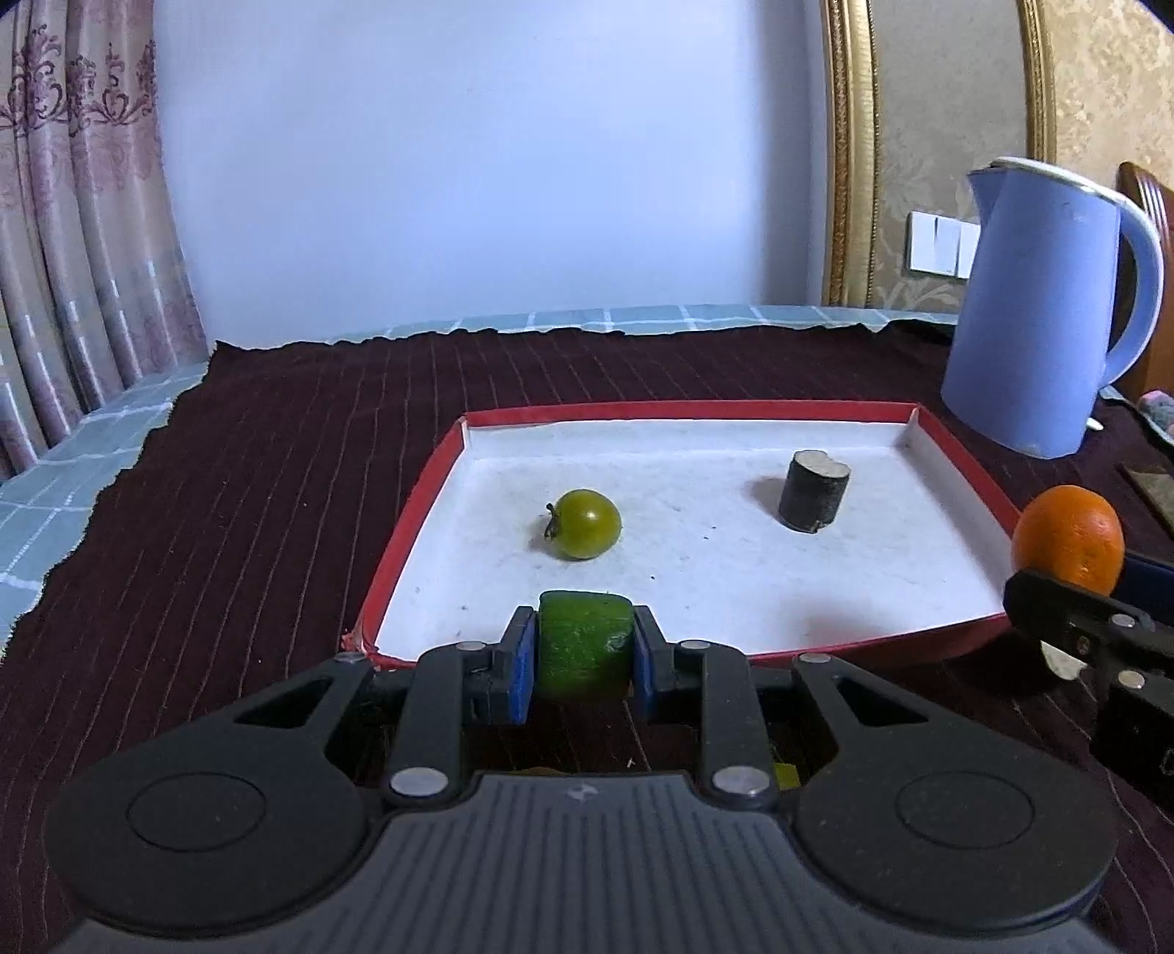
For which would a laser rangefinder at the camera measure a longer light flight time: the dark green cylindrical fruit chunk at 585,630 or the small green tomato at 585,525? The small green tomato.
Moving the dark striped cloth at 221,568 away from the photo's centre by pulling: which side is the puller on, left or right? Left.
